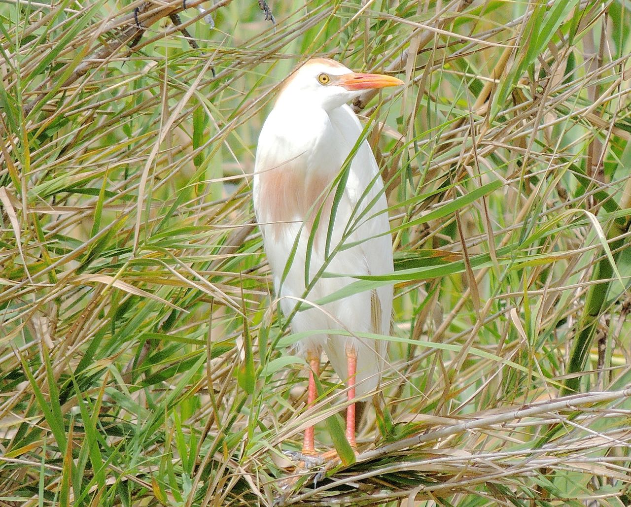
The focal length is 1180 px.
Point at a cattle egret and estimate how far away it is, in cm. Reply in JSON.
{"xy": [358, 225], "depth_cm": 95.5}
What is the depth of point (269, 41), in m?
0.934
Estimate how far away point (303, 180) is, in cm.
101.3
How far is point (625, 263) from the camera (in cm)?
90.7
